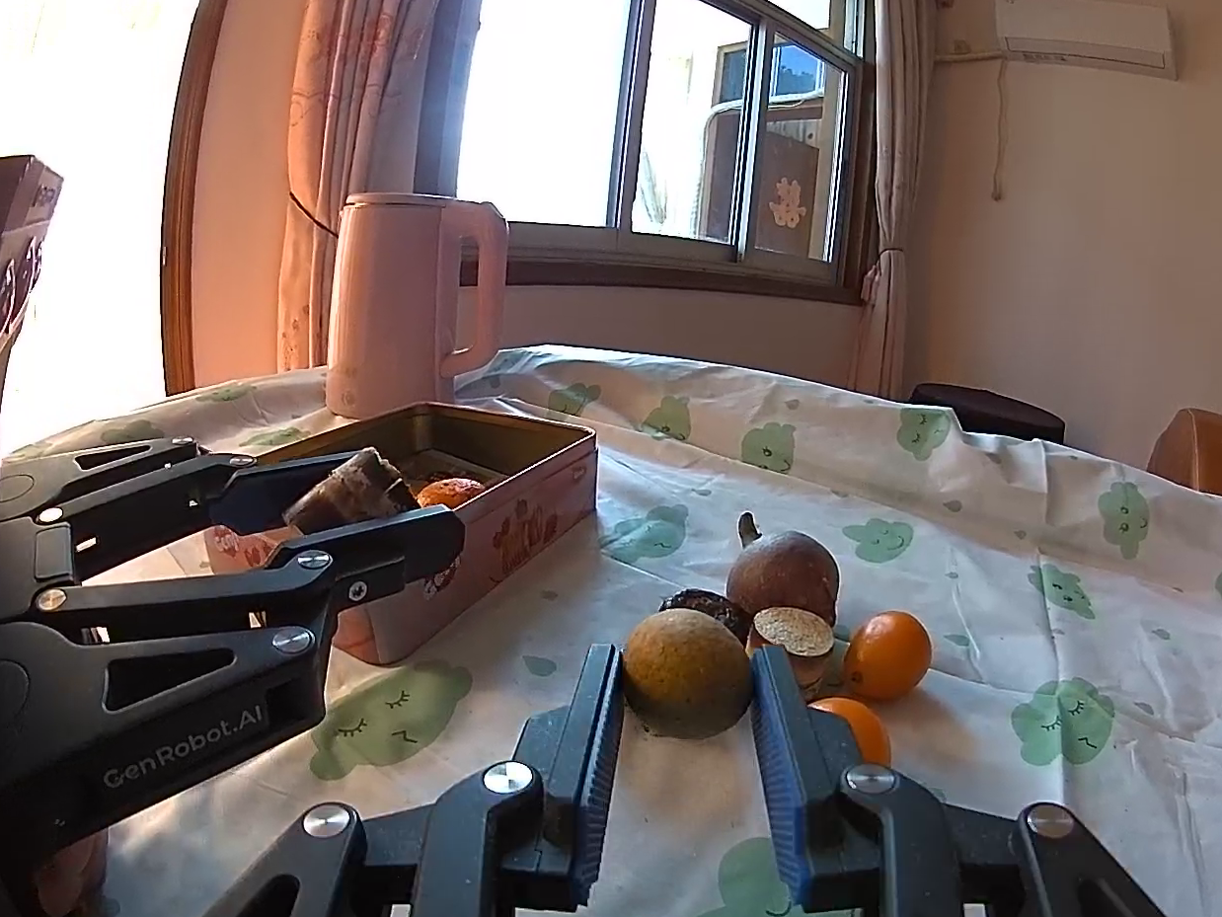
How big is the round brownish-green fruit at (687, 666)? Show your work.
Real span: about 2.5 cm
Opposite edges: (685, 609), (690, 737)
Span in the image = sqrt((690 - 685)^2 + (737 - 609)^2) = 128 px
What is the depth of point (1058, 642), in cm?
25.8
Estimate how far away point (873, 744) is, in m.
0.161
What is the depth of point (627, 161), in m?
1.462
